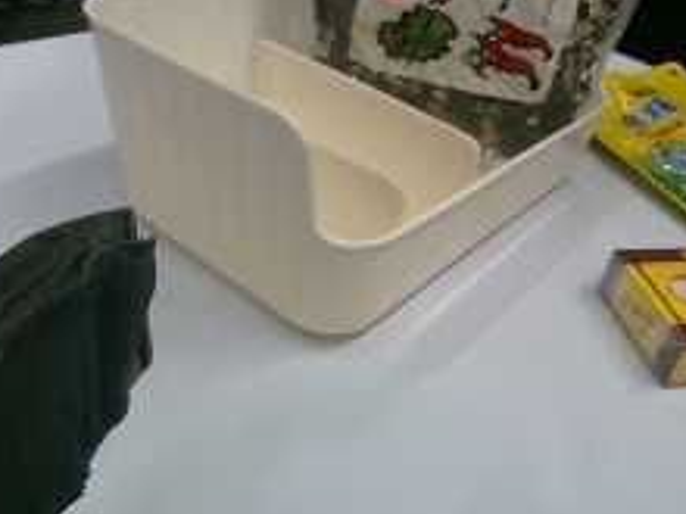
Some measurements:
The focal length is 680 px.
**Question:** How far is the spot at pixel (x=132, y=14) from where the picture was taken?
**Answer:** About 26.4 cm

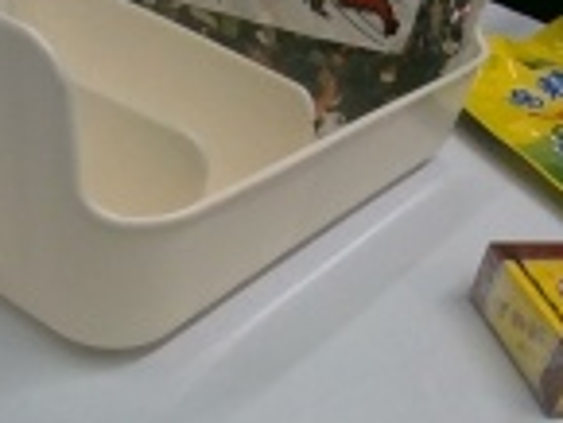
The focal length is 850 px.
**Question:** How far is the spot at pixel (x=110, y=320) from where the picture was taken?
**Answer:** About 22.0 cm

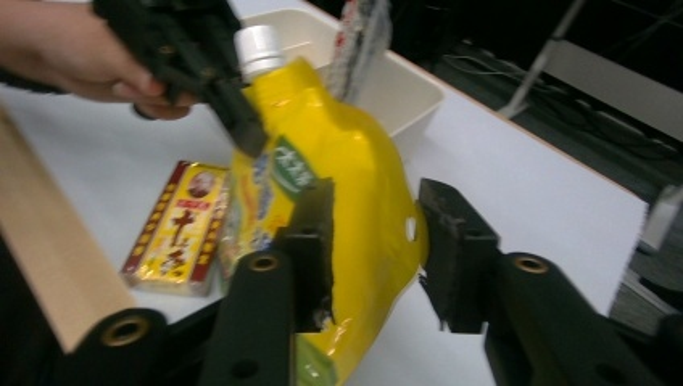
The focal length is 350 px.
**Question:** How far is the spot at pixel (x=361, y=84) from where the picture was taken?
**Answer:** About 26.4 cm

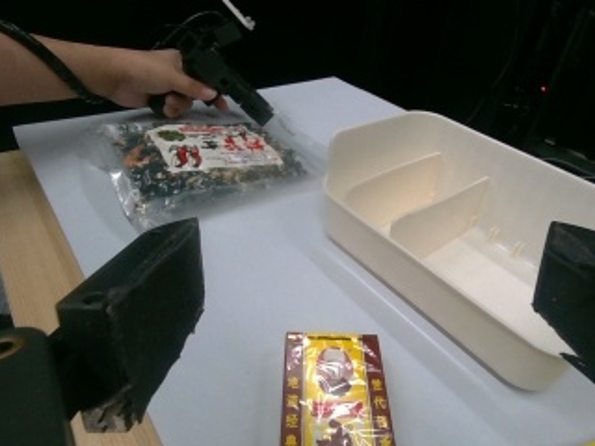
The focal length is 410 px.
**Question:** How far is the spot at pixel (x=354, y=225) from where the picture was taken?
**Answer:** About 31.1 cm

